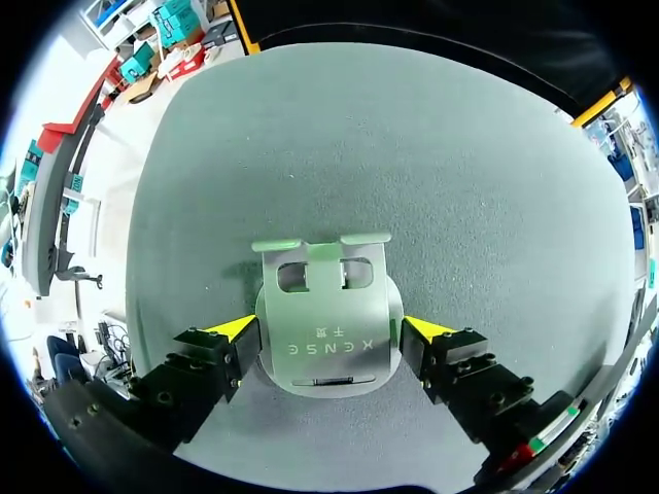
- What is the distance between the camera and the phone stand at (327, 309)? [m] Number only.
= 0.096
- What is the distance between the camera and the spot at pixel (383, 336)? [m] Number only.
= 0.094
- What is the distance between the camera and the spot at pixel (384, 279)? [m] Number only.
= 0.098
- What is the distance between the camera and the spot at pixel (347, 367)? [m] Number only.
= 0.092
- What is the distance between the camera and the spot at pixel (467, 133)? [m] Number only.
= 0.130
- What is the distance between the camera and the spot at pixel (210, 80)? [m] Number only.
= 0.143
